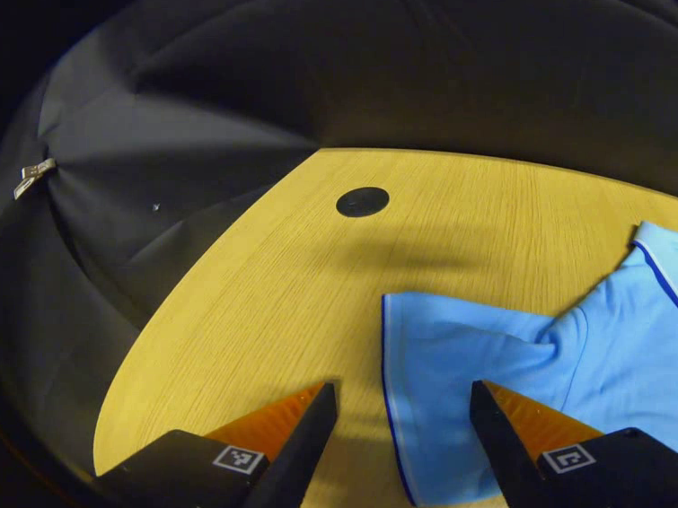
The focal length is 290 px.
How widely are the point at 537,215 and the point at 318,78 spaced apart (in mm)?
288

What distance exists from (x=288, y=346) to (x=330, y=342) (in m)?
0.031

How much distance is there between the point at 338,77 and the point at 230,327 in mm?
300

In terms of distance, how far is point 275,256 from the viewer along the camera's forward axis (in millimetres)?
267

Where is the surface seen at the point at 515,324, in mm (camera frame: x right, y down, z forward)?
(102, 47, 140)

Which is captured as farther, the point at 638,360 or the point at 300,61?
the point at 300,61

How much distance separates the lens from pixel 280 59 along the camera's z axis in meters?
0.251

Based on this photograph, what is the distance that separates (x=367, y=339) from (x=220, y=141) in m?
0.388

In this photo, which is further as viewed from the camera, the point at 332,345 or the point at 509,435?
the point at 332,345

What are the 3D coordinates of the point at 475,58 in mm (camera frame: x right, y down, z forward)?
(108, -206, 182)

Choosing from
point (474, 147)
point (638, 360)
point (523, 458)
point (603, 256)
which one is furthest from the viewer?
point (474, 147)

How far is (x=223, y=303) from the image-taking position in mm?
237

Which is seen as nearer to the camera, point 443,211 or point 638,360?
point 638,360

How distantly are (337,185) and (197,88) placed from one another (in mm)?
263

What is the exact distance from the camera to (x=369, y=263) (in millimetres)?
228

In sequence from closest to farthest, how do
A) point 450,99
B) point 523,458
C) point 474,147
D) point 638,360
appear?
point 523,458, point 638,360, point 450,99, point 474,147

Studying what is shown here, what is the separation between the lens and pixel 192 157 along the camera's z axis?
15.08 inches

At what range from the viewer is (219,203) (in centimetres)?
47.2

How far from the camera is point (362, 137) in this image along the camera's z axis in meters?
0.372

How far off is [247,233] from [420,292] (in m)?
0.207

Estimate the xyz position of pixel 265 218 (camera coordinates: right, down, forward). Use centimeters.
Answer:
(-8.7, -4.6, 32.5)

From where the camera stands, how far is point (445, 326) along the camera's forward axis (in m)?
0.154

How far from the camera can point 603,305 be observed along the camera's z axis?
0.121 metres
